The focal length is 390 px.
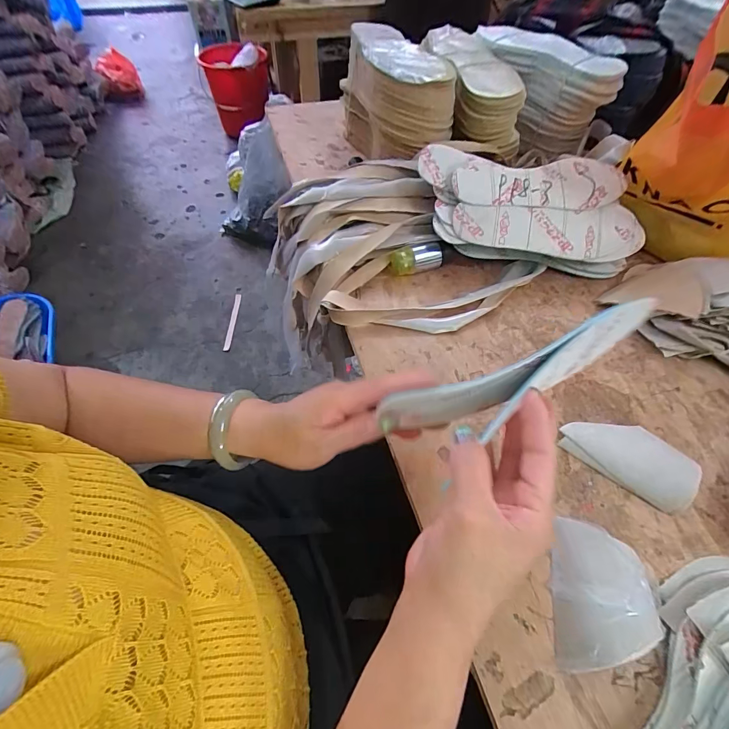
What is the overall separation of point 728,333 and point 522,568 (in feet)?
1.308

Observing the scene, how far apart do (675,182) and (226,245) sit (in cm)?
154.4

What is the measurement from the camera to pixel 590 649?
26.5cm

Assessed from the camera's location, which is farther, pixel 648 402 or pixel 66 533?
pixel 648 402

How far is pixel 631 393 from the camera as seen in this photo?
40.7 centimetres

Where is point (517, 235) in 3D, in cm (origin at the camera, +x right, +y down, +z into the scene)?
(18.2, -15.4, 46.0)

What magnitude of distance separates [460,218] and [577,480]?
12.09 inches

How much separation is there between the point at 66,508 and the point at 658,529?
427 mm

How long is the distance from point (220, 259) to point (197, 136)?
115.6cm

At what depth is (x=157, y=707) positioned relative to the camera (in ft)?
0.615

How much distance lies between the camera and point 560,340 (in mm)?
261

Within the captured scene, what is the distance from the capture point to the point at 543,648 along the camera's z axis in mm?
278

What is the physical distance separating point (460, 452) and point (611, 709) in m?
0.212

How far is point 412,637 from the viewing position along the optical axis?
0.213 meters

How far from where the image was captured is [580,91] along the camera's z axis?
1.910ft

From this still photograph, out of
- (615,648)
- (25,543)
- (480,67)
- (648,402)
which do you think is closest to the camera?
(25,543)

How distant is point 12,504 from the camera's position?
0.176 m

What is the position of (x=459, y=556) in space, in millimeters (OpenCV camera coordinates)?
(50, 101, 203)

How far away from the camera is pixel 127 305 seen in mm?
1466

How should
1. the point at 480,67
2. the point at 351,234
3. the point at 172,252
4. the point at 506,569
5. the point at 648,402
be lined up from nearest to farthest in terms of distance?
the point at 506,569
the point at 648,402
the point at 351,234
the point at 480,67
the point at 172,252

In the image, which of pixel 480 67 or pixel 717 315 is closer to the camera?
pixel 717 315

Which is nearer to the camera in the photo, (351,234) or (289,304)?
(351,234)

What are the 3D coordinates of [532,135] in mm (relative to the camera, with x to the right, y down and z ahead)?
(278, -379, 637)
